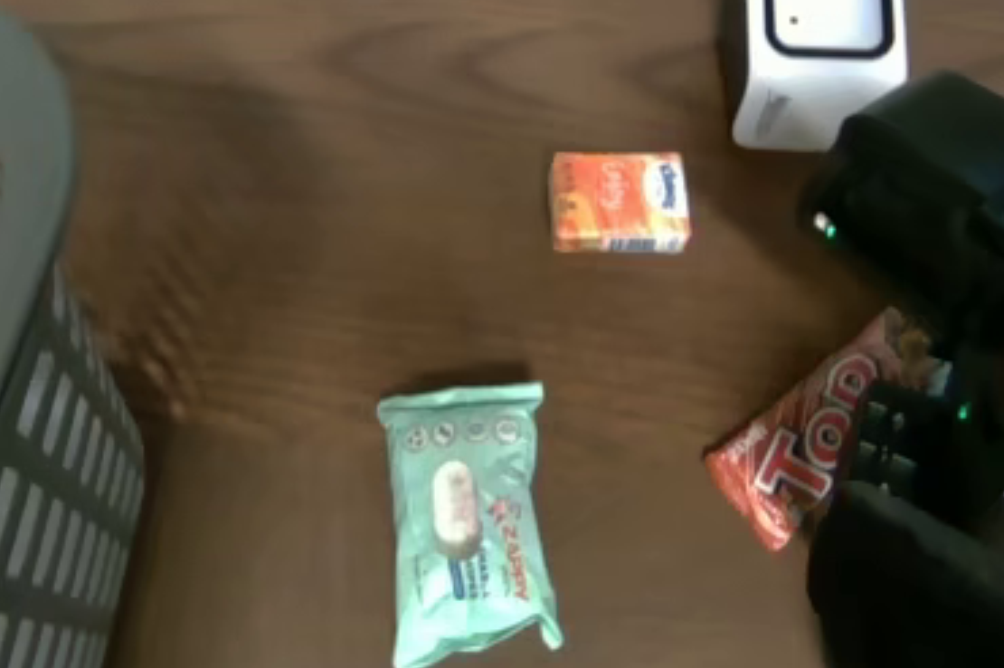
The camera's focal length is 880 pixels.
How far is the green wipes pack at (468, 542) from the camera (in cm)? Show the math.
True size ≈ 12.0 cm
Edges: (456, 389), (478, 651)
Apparent size = √((478 - 456)² + (651 - 389)²) = 263 px
Depth = focal length × true size / apparent size = 880 × 12.0 / 263 = 40.2 cm
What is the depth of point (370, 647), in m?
0.416
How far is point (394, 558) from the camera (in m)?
0.435
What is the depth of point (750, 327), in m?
0.488
